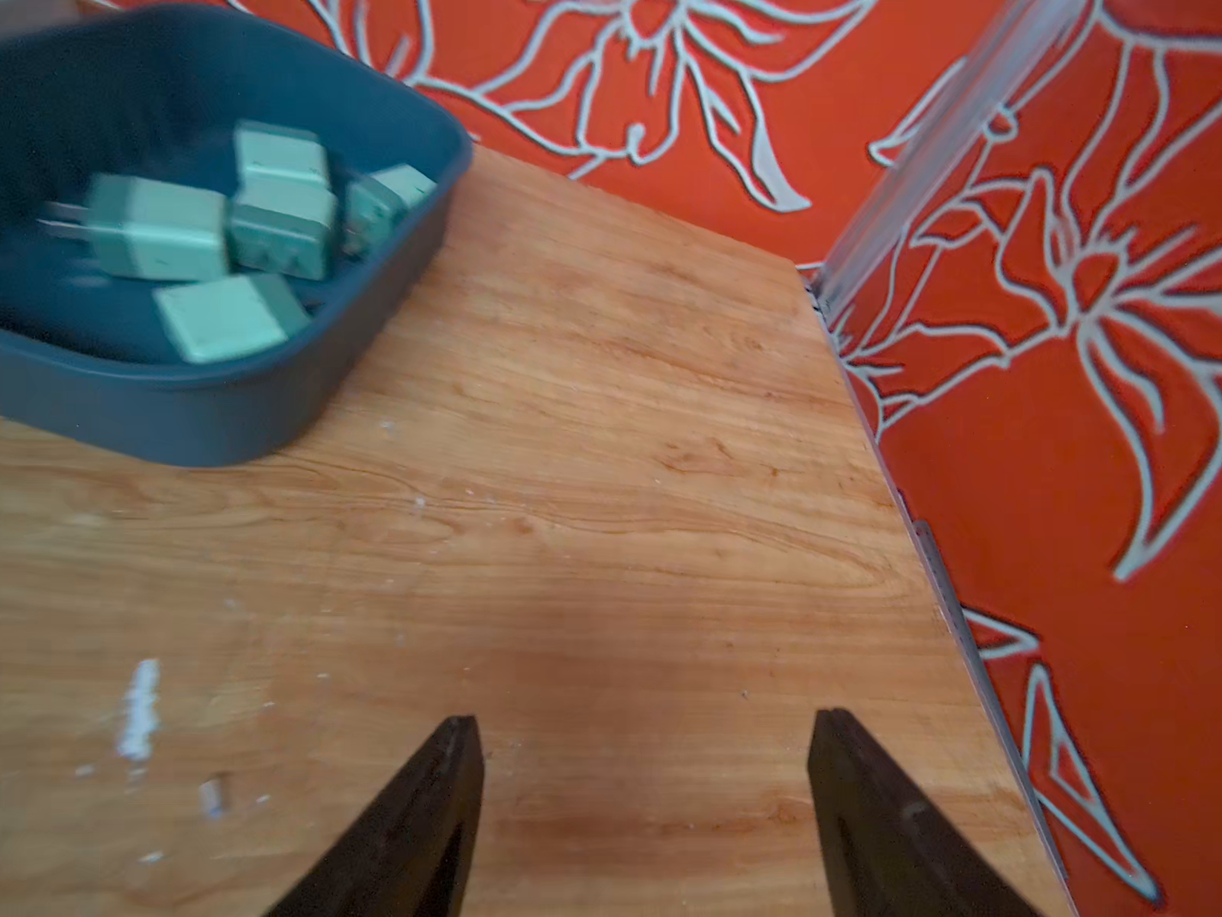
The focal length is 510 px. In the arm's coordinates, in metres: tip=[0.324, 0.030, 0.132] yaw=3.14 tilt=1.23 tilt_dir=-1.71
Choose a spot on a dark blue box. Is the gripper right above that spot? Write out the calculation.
Dark blue box: pixel (166, 428)
Going straight down, the gripper lands at: (519, 835)
Error right in the image ≈ -0.144 m
Error up in the image ≈ 0.093 m
Image right, in the arm's axes = (cos(yaw), sin(yaw)) = (cos(3.14), sin(3.14)) = (-1.000, 0.002)
Image up, in the arm's axes = (-sin(yaw), cos(yaw)) = (-0.002, -1.000)
Move = error right · image right + error up · image up = -0.144 · (-1.000, 0.002) + 0.093 · (-0.002, -1.000) = (0.144, -0.093) m
Target = tip + move = (0.324, 0.030) + (0.144, -0.093) = (0.468, -0.063) m
Distance to move = √(0.144² + (-0.093)²) = 0.171 m
Lined up (within 0.02 m)? 0.171 ≥ 0.02, so no
